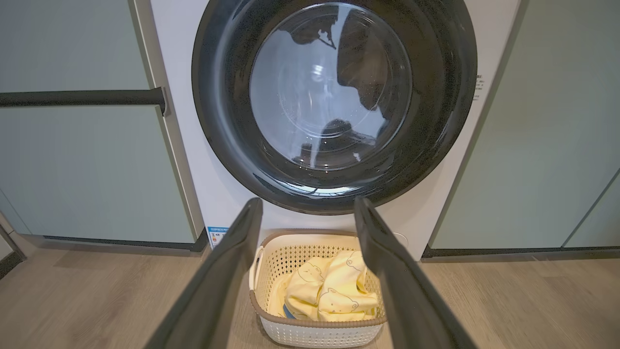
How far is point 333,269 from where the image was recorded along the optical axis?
491mm

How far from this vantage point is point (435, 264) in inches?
28.30

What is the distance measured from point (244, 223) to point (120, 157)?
0.583 m

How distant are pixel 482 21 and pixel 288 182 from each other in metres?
0.450

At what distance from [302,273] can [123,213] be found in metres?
0.485

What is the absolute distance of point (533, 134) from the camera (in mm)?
478

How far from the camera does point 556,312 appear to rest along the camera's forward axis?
58.1 centimetres

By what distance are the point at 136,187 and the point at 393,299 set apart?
65.9cm

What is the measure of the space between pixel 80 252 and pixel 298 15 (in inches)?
37.38

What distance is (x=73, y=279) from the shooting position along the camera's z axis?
2.124 feet

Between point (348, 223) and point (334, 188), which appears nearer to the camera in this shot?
point (334, 188)

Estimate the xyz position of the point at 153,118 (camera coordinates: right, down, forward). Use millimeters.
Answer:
(-313, -105, 473)

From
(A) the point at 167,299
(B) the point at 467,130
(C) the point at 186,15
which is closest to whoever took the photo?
(C) the point at 186,15

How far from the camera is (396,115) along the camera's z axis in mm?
458

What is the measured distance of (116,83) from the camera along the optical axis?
0.438 m

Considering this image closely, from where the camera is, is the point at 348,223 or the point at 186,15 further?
the point at 348,223

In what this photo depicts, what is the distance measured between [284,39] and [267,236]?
1.544 ft

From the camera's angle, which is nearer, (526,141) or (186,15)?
(186,15)

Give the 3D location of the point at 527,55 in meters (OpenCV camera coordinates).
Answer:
(0.391, -0.204, 0.400)

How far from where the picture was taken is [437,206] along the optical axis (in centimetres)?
58.1

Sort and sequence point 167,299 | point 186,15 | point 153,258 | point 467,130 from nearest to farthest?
point 186,15 < point 467,130 < point 167,299 < point 153,258

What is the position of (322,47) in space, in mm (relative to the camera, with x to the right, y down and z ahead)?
(25, -217, 417)

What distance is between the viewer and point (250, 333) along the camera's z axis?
1.776ft
